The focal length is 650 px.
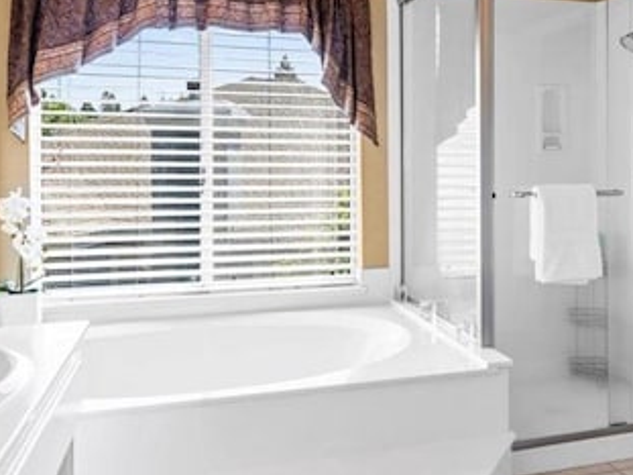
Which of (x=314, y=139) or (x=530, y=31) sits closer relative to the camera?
(x=530, y=31)

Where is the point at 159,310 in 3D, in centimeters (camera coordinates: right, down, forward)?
(-68, 31, 298)

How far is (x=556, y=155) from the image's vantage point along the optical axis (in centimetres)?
244

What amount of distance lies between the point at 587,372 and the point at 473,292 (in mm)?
670

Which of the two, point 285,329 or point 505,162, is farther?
point 285,329

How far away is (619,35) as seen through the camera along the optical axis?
97.5 inches

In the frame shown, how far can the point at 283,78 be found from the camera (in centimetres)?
301

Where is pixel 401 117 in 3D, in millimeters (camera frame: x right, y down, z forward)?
(424, -593, 3097)

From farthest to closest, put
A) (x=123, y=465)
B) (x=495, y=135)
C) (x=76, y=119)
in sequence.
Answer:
(x=76, y=119) → (x=495, y=135) → (x=123, y=465)

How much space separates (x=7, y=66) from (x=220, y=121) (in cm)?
90

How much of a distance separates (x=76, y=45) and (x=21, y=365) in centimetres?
178

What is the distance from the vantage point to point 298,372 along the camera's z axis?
2892 millimetres

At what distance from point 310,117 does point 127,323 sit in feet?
4.01

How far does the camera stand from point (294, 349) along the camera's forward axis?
9.57 ft

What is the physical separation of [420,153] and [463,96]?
49cm

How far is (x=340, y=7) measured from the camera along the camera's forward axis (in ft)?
9.64

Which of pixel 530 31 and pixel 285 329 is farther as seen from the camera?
pixel 285 329

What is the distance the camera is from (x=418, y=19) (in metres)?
2.85

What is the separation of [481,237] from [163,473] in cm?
130

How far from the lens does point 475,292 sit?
244 cm

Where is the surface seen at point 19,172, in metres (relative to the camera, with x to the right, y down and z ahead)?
(-1.26, -0.29, 2.85)

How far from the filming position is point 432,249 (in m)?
2.85

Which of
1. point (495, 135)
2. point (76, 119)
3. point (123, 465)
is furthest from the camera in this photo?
point (76, 119)
